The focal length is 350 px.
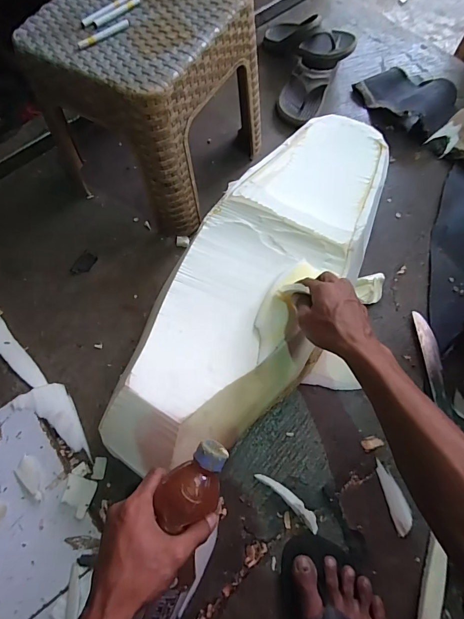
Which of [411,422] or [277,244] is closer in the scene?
[411,422]

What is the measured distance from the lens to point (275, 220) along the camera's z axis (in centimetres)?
58.6

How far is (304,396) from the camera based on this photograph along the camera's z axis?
598 millimetres

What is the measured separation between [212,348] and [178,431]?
124 mm

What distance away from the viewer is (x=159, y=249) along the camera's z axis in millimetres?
695

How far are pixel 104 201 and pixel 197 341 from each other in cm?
42.9

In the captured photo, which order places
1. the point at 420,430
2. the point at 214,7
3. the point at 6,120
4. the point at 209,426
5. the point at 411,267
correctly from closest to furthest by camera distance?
the point at 420,430 → the point at 209,426 → the point at 214,7 → the point at 411,267 → the point at 6,120

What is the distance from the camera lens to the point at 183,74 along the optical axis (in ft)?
1.558

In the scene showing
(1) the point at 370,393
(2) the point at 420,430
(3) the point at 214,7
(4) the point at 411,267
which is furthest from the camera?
(4) the point at 411,267

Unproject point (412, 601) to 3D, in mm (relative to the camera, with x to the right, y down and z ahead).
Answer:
(240, 392, 484)

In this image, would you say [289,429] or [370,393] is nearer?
[370,393]

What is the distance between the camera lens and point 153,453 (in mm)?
434

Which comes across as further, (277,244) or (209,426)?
(277,244)

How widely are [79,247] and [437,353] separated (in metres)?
0.686

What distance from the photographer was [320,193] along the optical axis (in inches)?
24.32

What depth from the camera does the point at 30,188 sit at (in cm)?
75.3

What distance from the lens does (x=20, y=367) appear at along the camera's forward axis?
60.6 cm

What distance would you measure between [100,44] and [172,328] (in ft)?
1.365

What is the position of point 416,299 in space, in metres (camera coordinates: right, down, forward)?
(0.327, -0.018, 0.651)

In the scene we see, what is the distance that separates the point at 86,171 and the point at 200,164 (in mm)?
255

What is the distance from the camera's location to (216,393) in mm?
450

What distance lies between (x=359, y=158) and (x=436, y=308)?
299 mm

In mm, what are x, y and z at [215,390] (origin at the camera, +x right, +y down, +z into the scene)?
(-22, 105, 453)
